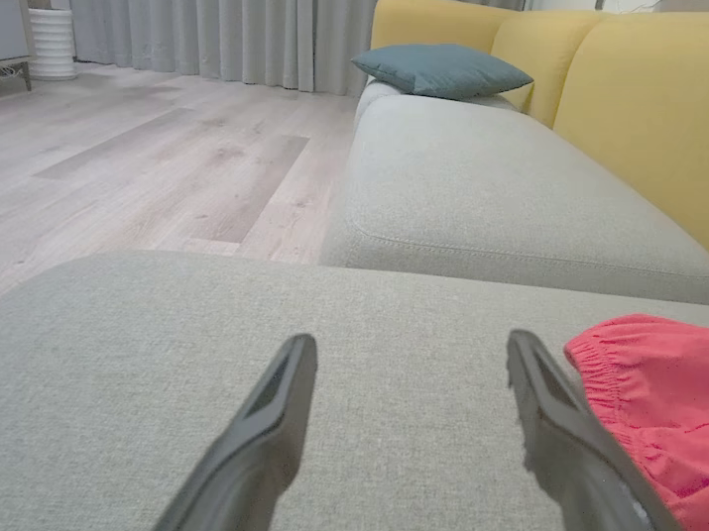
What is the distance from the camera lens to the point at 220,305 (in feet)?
1.206

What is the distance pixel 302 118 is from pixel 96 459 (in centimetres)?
270.6

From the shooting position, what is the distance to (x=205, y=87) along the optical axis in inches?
130.32

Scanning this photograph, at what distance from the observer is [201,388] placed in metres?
0.280

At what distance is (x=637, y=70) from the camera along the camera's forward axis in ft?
3.380

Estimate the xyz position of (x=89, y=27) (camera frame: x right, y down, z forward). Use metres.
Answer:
(-1.782, -1.612, 3.564)

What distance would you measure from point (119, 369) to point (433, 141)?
2.523 ft

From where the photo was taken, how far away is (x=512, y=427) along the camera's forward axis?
10.07 inches

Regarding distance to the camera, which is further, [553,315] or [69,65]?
[69,65]

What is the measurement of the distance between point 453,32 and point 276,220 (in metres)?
1.767

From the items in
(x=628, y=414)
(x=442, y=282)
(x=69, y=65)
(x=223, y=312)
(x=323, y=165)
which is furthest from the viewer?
(x=69, y=65)

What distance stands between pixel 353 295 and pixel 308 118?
256.2 cm

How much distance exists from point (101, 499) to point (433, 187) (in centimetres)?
57.8

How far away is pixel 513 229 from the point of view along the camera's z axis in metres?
0.621

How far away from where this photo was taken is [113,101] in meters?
2.662

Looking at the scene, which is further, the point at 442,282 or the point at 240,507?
the point at 442,282

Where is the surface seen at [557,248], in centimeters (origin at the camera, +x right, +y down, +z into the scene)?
(26.2, -2.3, 60.2)

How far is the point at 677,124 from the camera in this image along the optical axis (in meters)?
0.852

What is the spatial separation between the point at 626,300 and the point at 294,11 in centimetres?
352.5

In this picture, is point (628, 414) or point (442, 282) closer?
point (628, 414)

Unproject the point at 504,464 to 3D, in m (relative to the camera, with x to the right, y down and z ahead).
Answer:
(0.077, 0.102, 0.234)

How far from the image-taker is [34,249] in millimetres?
1201

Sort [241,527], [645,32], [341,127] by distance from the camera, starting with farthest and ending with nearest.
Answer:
[341,127]
[645,32]
[241,527]
